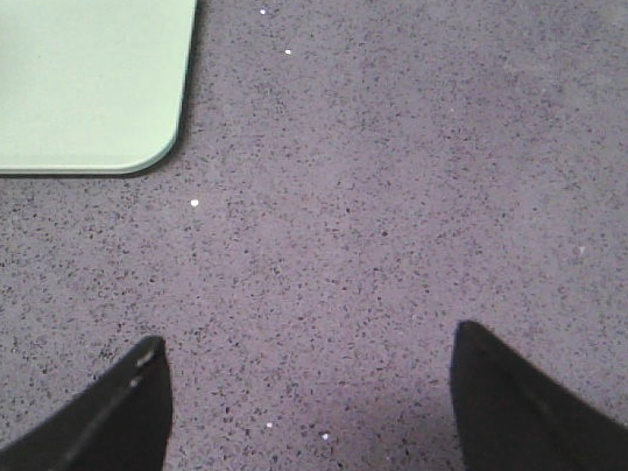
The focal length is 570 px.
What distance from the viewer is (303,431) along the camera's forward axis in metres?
0.28

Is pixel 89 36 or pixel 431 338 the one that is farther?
pixel 89 36

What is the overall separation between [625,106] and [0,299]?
16.14 inches

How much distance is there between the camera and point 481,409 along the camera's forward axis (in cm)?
10.0

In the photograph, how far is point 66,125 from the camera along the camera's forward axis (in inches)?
14.85

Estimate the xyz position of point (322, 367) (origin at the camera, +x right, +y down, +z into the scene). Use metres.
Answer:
(0.004, 0.068, 0.301)

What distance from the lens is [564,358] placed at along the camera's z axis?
305mm

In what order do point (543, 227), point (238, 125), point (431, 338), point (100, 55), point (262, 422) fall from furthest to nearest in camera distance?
1. point (100, 55)
2. point (238, 125)
3. point (543, 227)
4. point (431, 338)
5. point (262, 422)

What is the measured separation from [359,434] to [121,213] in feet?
0.61

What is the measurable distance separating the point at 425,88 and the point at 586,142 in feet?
0.36

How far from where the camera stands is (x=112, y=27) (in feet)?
1.40

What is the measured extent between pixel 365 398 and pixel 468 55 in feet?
0.86

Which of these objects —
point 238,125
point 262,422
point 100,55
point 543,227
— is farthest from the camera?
point 100,55

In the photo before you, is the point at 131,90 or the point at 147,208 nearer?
the point at 147,208

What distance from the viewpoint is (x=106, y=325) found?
311mm

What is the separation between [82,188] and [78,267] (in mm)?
56

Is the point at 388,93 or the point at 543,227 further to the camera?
the point at 388,93

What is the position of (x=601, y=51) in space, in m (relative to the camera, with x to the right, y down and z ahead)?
(0.209, -0.134, 0.420)

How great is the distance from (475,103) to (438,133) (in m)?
0.04

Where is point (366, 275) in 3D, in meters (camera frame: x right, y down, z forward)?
(0.030, 0.023, 0.327)

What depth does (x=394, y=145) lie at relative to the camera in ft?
1.23

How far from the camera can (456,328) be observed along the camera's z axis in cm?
31.2

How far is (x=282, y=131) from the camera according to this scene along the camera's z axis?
1.249ft
